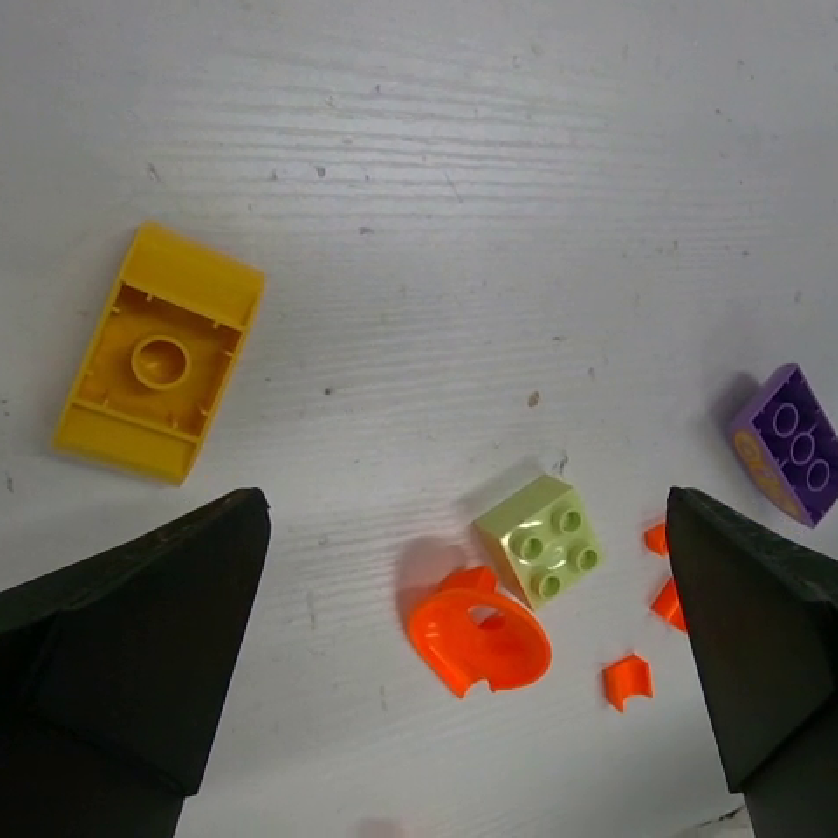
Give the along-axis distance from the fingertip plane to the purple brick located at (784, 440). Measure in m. Roughly 0.081 m.
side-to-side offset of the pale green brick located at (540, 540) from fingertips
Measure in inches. 0.9 in to the right to line up with the pale green brick located at (540, 540).
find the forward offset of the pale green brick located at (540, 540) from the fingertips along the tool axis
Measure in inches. Estimated 1.1 in.
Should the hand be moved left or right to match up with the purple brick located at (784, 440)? Right.
